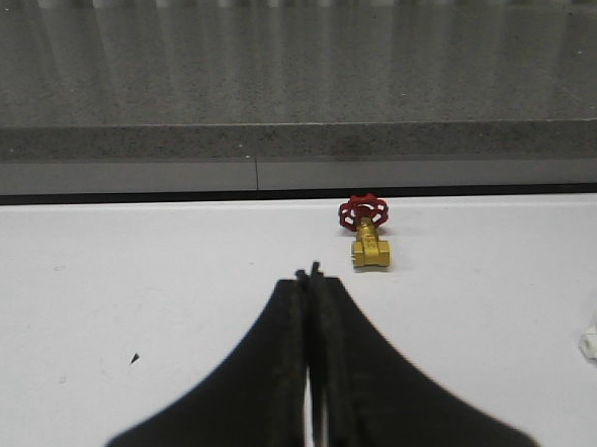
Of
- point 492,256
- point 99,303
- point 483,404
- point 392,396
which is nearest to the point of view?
point 392,396

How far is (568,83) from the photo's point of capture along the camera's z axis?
24.29 inches

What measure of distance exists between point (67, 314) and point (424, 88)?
0.467 metres

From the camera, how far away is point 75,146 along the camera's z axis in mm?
546

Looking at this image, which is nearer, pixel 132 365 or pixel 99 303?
pixel 132 365

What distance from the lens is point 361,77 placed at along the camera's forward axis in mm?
656

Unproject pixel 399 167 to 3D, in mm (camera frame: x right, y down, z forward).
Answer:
(116, -65, 569)

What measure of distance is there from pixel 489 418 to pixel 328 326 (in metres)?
0.037

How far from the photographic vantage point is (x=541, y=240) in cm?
50.6

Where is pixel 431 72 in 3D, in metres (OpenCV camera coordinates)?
(0.181, -0.206, 0.666)

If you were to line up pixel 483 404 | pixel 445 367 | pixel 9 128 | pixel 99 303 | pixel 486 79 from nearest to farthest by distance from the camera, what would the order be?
pixel 483 404 < pixel 445 367 < pixel 99 303 < pixel 9 128 < pixel 486 79

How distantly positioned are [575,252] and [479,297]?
0.129 meters

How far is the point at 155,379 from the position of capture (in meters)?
0.378

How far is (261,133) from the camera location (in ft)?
1.754

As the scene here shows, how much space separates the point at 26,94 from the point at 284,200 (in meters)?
0.347

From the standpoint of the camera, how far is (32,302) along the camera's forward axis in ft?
1.475

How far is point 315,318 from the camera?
11.1 cm

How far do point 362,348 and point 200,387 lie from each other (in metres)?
0.029

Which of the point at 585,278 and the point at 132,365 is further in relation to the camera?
the point at 585,278

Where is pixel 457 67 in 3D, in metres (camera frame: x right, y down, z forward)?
(0.222, -0.218, 0.682)

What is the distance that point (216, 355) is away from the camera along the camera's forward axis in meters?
0.395

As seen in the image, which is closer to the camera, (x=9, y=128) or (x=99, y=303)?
(x=99, y=303)

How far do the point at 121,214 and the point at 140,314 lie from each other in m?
0.168
